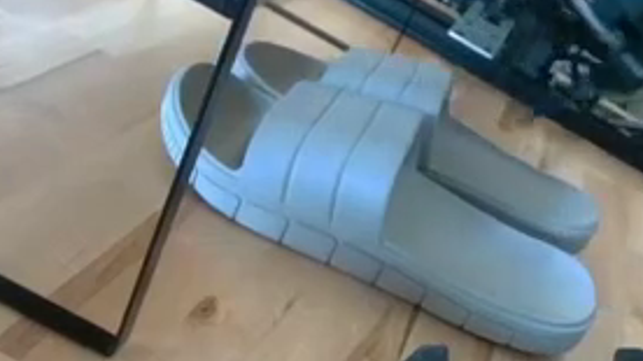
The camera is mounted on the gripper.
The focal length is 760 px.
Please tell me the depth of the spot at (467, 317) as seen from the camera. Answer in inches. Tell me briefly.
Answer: It's 15.1 inches away.
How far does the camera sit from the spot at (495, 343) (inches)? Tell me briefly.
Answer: Estimated at 15.6 inches.
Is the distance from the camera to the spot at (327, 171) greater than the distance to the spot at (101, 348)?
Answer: Yes.
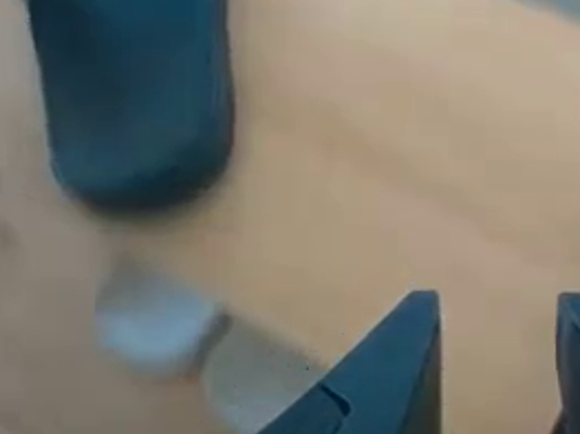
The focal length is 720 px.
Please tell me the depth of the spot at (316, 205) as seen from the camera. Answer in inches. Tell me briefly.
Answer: It's 12.1 inches away.
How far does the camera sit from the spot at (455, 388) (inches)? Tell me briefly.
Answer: Estimated at 10.4 inches.
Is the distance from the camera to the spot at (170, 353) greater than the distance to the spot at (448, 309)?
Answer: Yes.
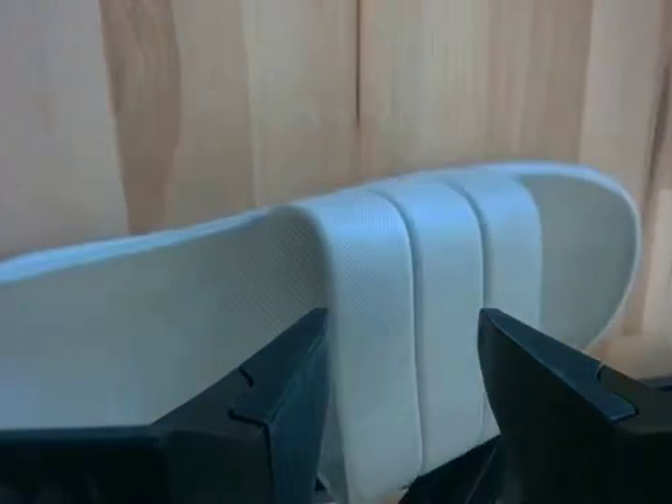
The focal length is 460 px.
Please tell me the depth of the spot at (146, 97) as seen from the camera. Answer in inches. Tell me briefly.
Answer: It's 6.1 inches away.
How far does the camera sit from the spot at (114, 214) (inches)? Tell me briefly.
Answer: Estimated at 6.4 inches.
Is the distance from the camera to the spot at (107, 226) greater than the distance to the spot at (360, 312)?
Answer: Yes.
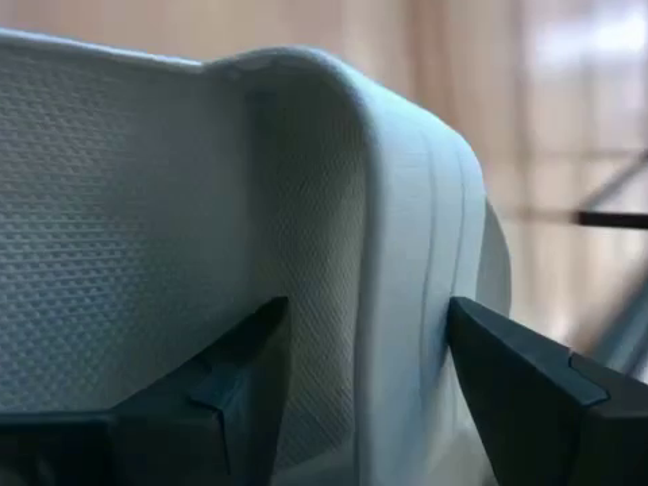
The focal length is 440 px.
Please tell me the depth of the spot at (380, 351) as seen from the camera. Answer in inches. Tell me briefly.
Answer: It's 3.3 inches away.
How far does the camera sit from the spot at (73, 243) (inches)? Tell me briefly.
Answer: Estimated at 3.3 inches.
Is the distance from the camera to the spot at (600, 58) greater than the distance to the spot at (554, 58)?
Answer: Yes.
